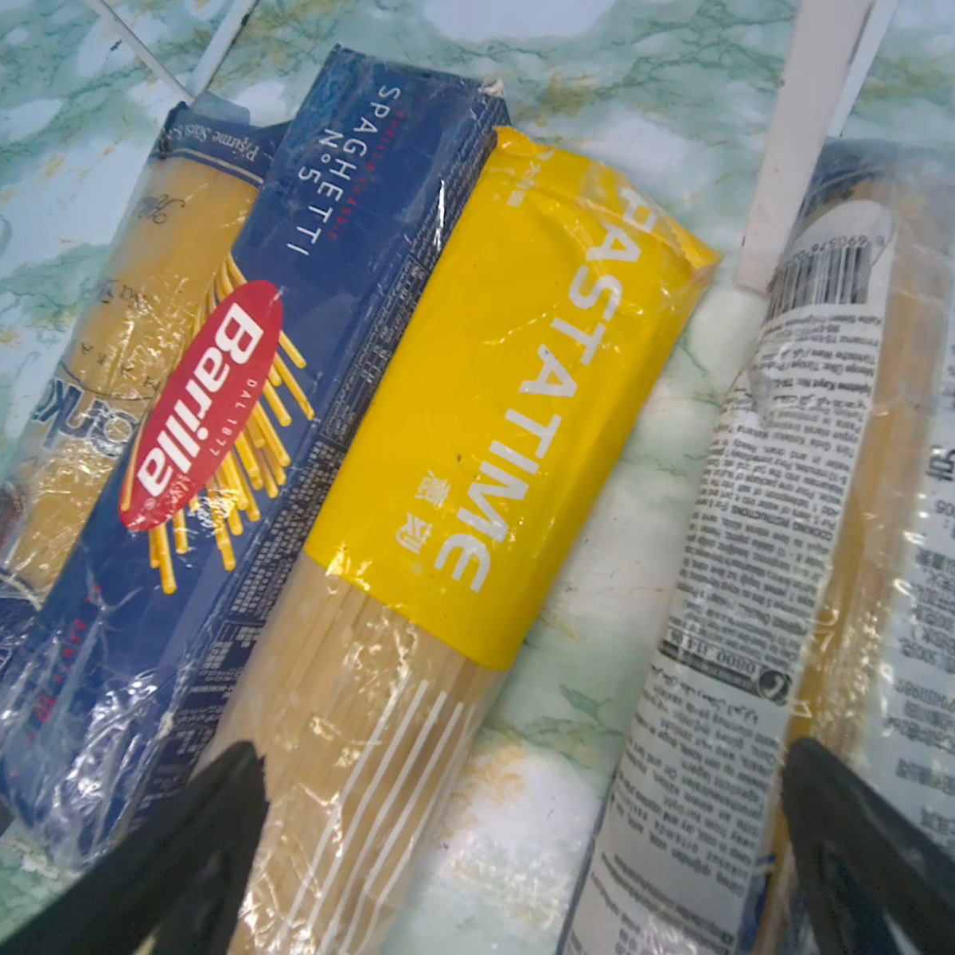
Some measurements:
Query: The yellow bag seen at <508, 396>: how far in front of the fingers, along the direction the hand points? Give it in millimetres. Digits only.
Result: 90
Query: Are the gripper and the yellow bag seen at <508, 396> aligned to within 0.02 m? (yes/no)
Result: No.
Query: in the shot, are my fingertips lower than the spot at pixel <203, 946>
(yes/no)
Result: No.
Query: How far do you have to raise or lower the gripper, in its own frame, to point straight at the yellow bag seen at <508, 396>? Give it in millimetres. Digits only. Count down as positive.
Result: -31
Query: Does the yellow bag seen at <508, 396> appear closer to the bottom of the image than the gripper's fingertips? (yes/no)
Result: No.
